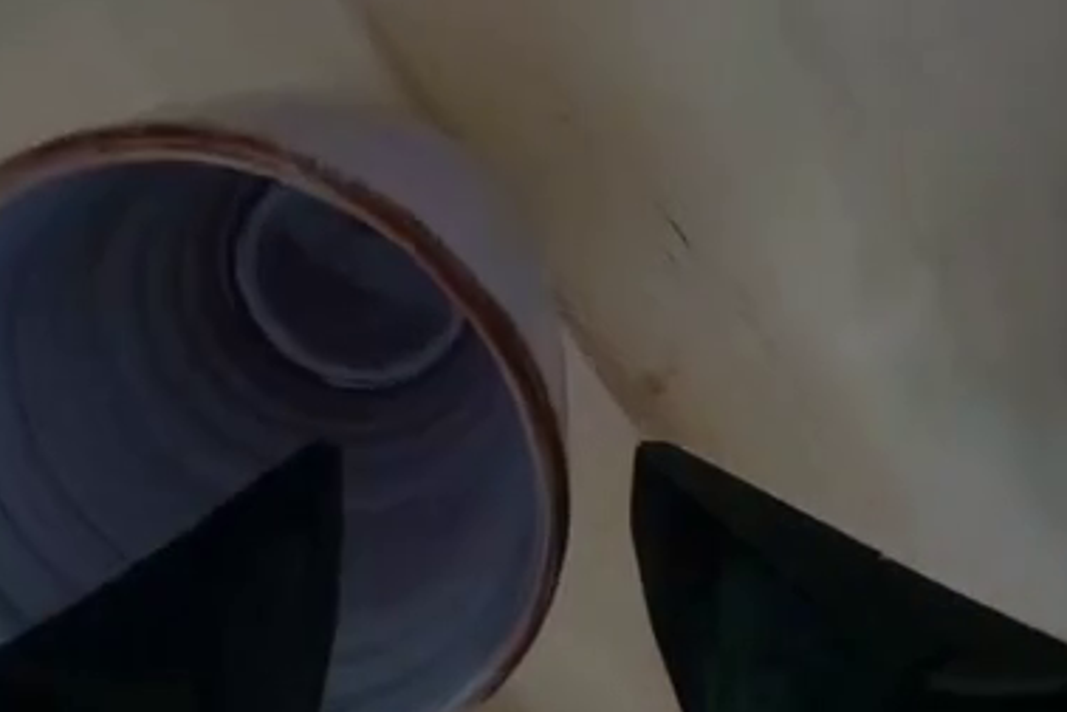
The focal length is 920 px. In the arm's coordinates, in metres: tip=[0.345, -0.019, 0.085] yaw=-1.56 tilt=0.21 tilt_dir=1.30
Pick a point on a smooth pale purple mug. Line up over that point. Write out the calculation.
Smooth pale purple mug: at (230, 281)
Going straight down, the gripper lands at: (555, 297)
Offset right in the picture ≈ -0.063 m
Offset up in the picture ≈ 0.007 m
Picture right, in the arm's axes = (cos(yaw), sin(yaw)) = (cos(-1.56), sin(-1.56)) = (0.011, -1.000)
Picture up, in the arm's axes = (-sin(yaw), cos(yaw)) = (1.000, 0.011)
Move = offset right × picture right + offset up × picture up = -0.063 × (0.011, -1.000) + 0.007 × (1.000, 0.011) = (0.006, 0.063) m
Goal = tip + move = (0.345, -0.019) + (0.006, 0.063) = (0.351, 0.044) m
Length of the move = √(0.006² + 0.063²) = 0.063 m
Lined up to begin with (within 0.02 m)? 0.063 ≥ 0.02, so no
